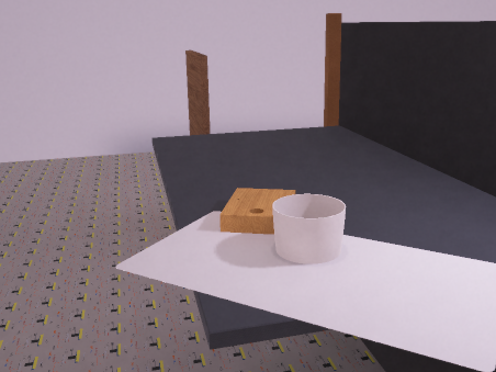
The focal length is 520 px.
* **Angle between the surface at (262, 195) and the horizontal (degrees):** 0°
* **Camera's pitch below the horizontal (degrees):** 18°
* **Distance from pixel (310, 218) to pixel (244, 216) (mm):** 204 mm
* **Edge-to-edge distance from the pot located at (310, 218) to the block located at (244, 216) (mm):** 15 mm
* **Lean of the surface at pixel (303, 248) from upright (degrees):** 5°
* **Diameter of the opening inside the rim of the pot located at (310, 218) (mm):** 134 mm
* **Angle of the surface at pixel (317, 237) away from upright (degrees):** 4°
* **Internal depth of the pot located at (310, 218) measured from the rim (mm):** 82 mm
